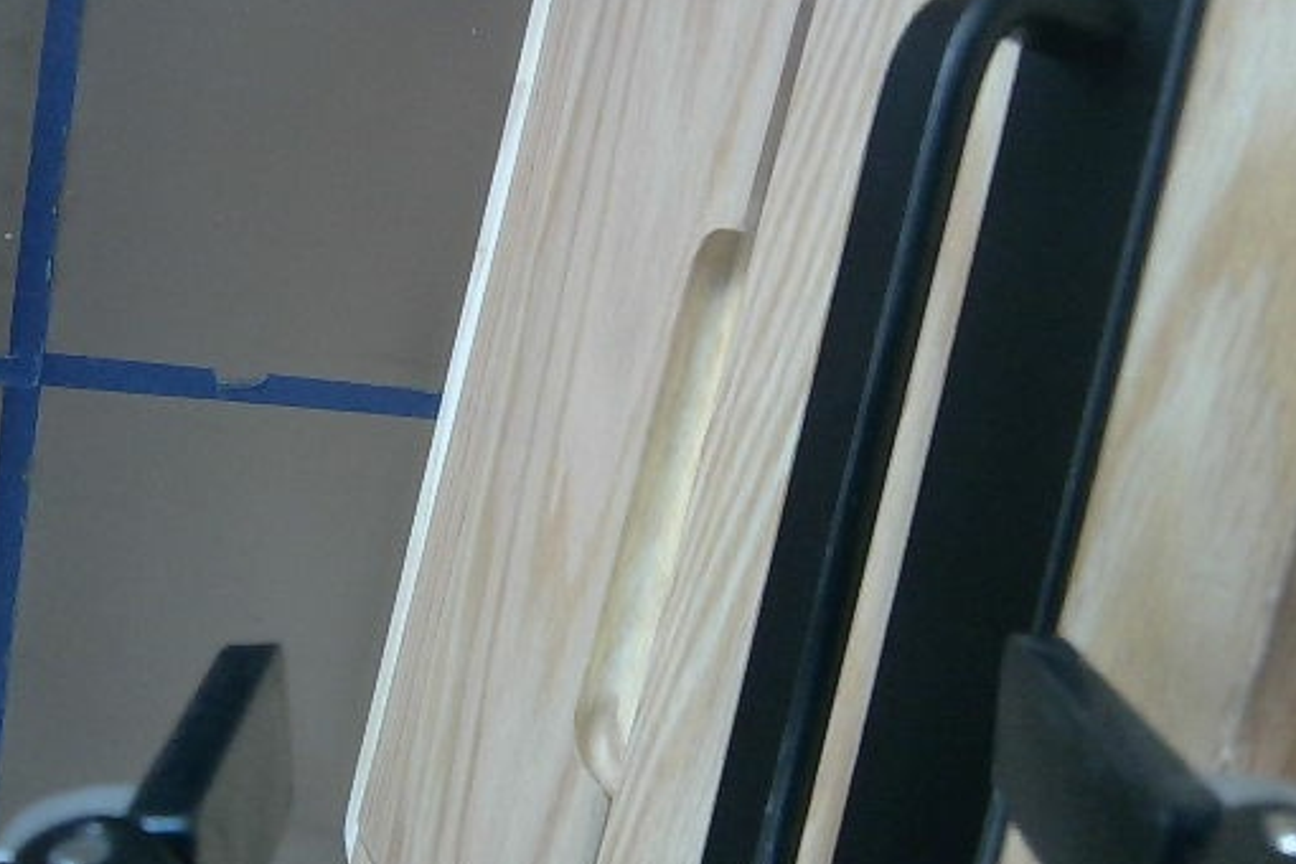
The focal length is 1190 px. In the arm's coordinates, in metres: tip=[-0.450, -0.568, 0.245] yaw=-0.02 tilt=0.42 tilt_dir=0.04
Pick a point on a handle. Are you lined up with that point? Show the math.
Handle: at (1106, 13)
Where the gripper would land: (296, 388)
Error right in the picture ≈ 0.064 m
Error up in the picture ≈ 0.087 m
Picture right, in the arm's axes = (cos(yaw), sin(yaw)) = (cos(-0.02), sin(-0.02)) = (1.000, -0.020)
Picture up, in the arm's axes = (-sin(yaw), cos(yaw)) = (0.020, 1.000)
Move = error right × picture right + error up × picture up = 0.064 × (1.000, -0.020) + 0.087 × (0.020, 1.000) = (0.066, 0.086) m
New position = tip + move = (-0.450, -0.568) + (0.066, 0.086) = (-0.384, -0.482) m
Distance to move = √(0.066² + 0.086²) = 0.108 m
Lined up (within 0.02 m)? 0.108 ≥ 0.02, so no
